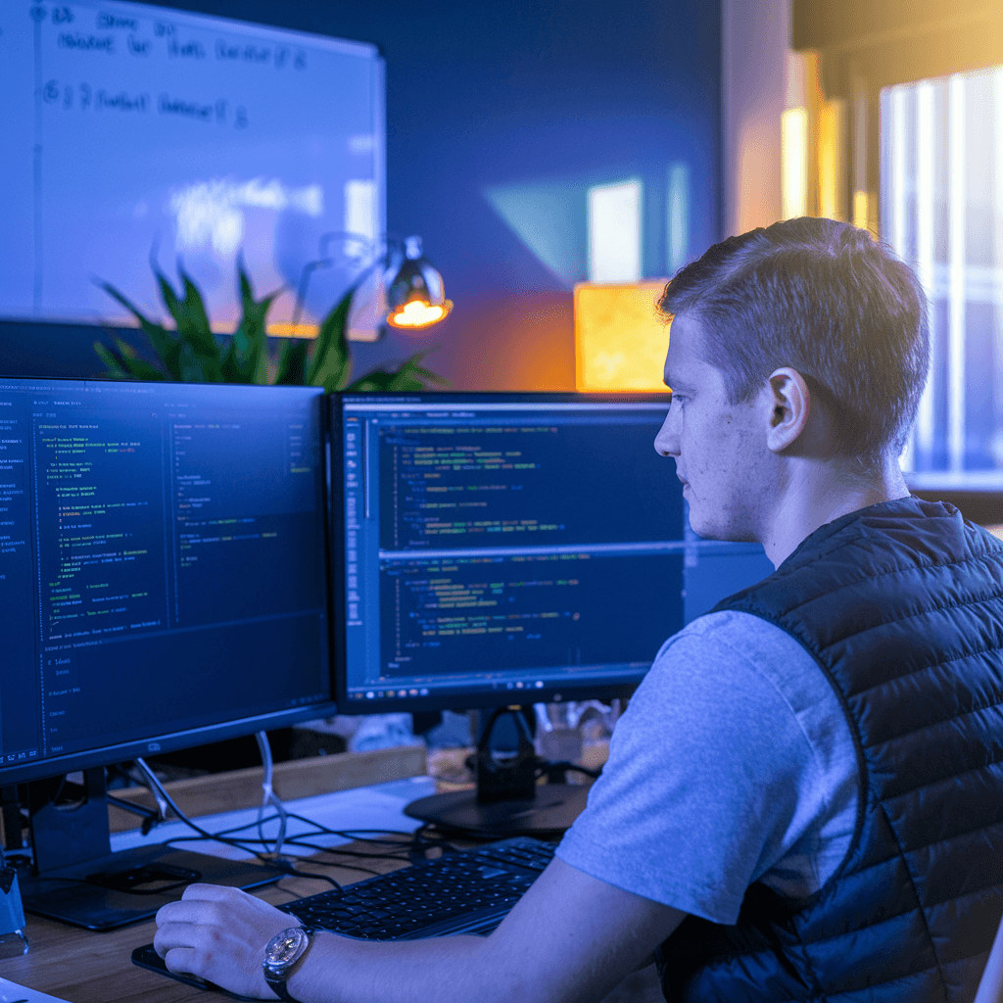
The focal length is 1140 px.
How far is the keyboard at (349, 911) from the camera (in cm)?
103.8
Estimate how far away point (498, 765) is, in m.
1.42
